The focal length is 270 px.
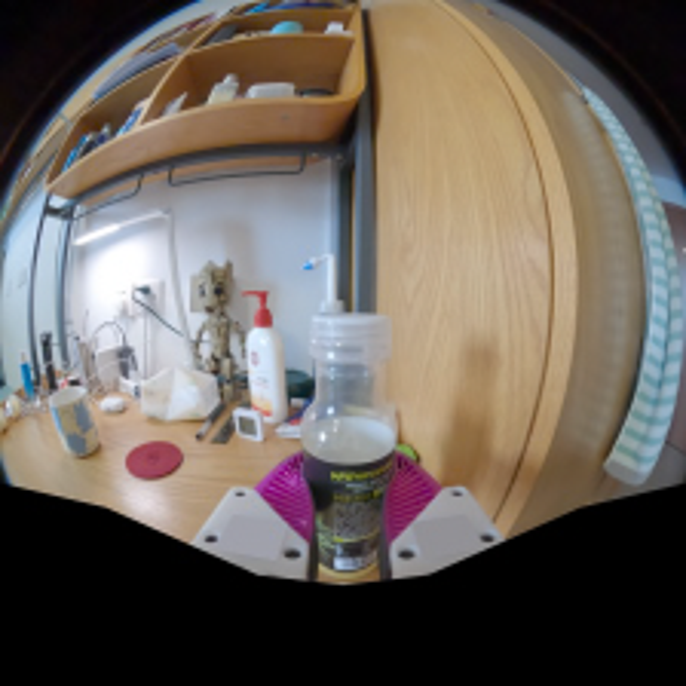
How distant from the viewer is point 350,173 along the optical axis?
0.53m

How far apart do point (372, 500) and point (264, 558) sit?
5.8 centimetres

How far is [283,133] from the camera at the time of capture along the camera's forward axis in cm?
38.4

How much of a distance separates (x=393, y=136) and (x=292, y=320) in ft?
1.46

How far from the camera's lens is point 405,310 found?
32.0 centimetres

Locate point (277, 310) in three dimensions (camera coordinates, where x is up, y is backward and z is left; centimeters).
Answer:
(7.1, -60.3, 15.6)

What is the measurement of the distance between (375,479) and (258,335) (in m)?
0.31

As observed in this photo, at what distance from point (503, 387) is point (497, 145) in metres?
0.18

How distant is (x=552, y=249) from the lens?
11.2cm

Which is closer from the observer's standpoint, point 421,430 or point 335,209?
point 421,430

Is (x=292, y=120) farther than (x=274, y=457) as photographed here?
Yes

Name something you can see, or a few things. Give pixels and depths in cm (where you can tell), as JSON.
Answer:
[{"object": "bottle", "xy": [350, 445], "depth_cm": 9.7}, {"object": "table", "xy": [93, 482]}]

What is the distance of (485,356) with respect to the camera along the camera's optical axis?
18.3 cm

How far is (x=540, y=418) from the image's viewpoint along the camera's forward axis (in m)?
0.12

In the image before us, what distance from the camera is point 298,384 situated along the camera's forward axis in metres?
0.46

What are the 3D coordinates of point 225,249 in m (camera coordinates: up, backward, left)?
(0.213, -0.551, 0.277)

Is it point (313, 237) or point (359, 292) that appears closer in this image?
point (359, 292)

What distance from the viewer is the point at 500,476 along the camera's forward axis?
0.503ft
